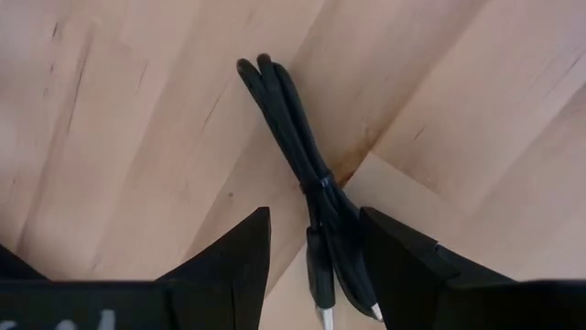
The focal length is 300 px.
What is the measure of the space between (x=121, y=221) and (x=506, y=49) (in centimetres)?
18.4

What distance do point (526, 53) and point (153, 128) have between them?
0.496ft

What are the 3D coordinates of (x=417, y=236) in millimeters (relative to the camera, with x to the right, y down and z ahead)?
(34, 19, 79)

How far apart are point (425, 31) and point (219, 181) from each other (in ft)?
0.34

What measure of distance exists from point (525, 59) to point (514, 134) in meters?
0.03

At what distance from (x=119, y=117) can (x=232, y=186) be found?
6.4cm

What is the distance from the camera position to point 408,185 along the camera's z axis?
118 mm

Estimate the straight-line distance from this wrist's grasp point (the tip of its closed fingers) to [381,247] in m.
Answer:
0.03

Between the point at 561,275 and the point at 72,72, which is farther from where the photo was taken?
the point at 72,72

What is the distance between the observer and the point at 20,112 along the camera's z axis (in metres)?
0.15

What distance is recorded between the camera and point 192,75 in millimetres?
128

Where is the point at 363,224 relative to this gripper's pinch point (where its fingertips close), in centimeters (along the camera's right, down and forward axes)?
(1.4, 0.1, -0.9)

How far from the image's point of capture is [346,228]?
0.359 feet

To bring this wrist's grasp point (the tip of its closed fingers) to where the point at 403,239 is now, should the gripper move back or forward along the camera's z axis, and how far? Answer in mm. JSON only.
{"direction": "back", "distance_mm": 33}

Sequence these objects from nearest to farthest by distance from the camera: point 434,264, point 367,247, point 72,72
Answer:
1. point 434,264
2. point 367,247
3. point 72,72

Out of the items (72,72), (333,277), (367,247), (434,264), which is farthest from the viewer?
(72,72)

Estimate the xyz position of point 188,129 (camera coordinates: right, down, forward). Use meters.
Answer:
(-0.046, -0.017, 0.133)

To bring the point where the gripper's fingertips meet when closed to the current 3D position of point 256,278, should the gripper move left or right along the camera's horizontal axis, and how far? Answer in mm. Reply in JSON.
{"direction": "left", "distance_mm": 19}

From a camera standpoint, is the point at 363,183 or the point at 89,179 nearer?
the point at 363,183

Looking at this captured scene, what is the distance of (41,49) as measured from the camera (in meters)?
0.14

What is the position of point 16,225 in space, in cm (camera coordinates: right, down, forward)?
(-15.6, 3.4, 16.7)

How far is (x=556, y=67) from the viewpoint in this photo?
0.330ft

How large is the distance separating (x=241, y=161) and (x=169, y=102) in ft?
0.14

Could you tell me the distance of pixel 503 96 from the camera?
0.10 metres

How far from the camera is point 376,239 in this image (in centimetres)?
8.9

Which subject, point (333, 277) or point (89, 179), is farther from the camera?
point (89, 179)

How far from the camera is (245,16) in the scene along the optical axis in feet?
0.39
